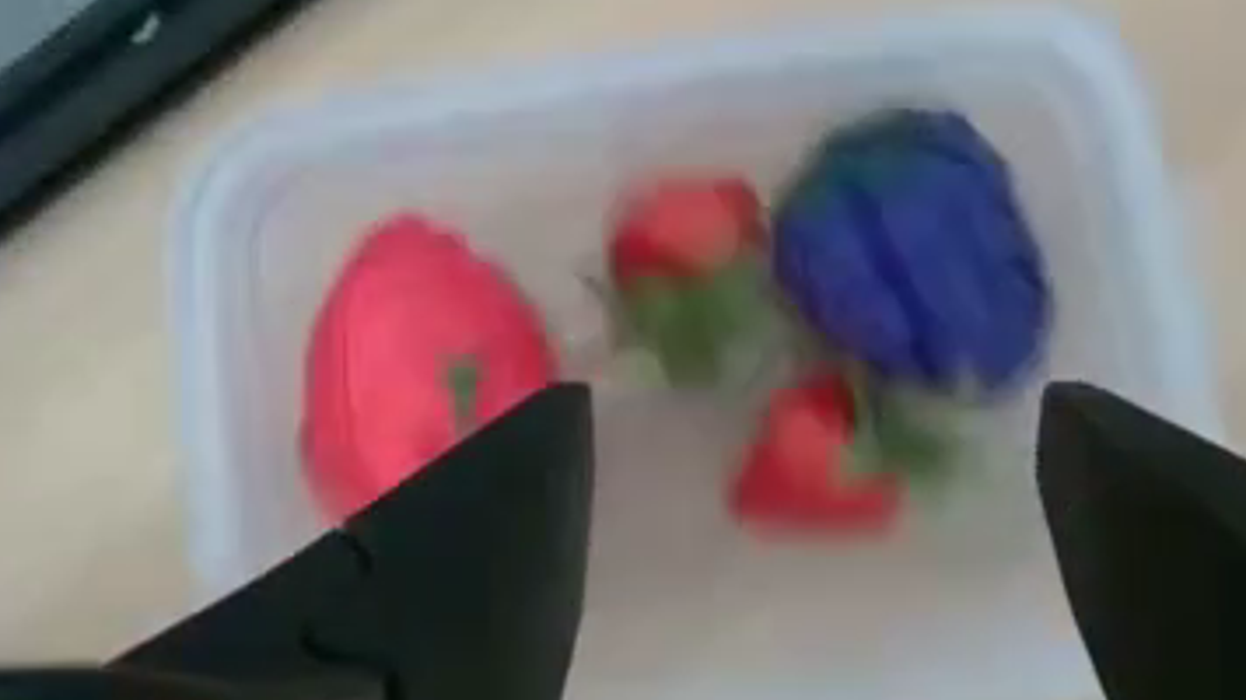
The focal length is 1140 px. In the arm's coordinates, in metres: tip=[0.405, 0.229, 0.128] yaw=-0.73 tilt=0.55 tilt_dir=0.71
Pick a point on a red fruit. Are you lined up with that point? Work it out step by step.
Red fruit: at (803, 491)
Where the gripper would land: (725, 455)
Gap right in the image ≈ 0.013 m
Gap up in the image ≈ -0.007 m
Image right, in the arm's axes = (cos(yaw), sin(yaw)) = (cos(-0.73), sin(-0.73)) = (0.745, -0.667)
Image up, in the arm's axes = (-sin(yaw), cos(yaw)) = (0.667, 0.745)
Move = gap right × image right + gap up × image up = 0.013 × (0.745, -0.667) + (-0.007) × (0.667, 0.745) = (0.005, -0.014) m
New position = tip + move = (0.405, 0.229) + (0.005, -0.014) = (0.410, 0.215) m
Distance to move = √(0.005² + (-0.014)²) = 0.015 m
Lined up (within 0.02 m)? 0.015 < 0.02, so yes
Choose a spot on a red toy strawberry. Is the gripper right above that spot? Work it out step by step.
Red toy strawberry: at (687, 250)
Where the gripper would land: (725, 455)
Gap right in the image ≈ -0.009 m
Gap up in the image ≈ 0.037 m
Image right, in the arm's axes = (cos(yaw), sin(yaw)) = (cos(-0.73), sin(-0.73)) = (0.745, -0.667)
Image up, in the arm's axes = (-sin(yaw), cos(yaw)) = (0.667, 0.745)
Move = gap right × image right + gap up × image up = -0.009 × (0.745, -0.667) + 0.037 × (0.667, 0.745) = (0.018, 0.034) m
New position = tip + move = (0.405, 0.229) + (0.018, 0.034) = (0.423, 0.263) m
Distance to move = √(0.018² + 0.034²) = 0.038 m
Lined up (within 0.02 m)? 0.038 ≥ 0.02, so no
